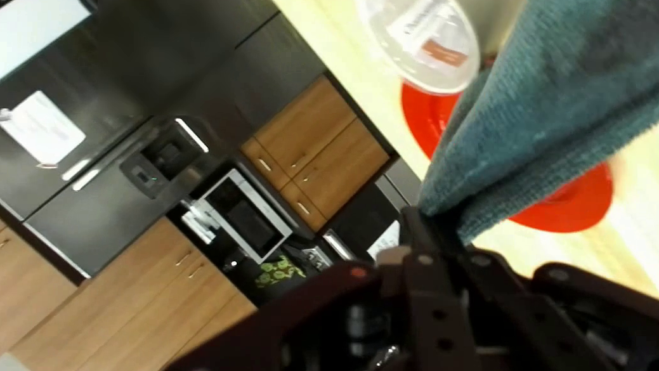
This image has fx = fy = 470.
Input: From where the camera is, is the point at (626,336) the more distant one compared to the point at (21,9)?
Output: No
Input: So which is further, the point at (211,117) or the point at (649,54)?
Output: The point at (211,117) is the more distant one.
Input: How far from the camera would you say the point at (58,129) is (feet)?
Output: The point at (58,129) sits about 7.5 feet away.
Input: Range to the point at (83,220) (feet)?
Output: 7.9 feet.
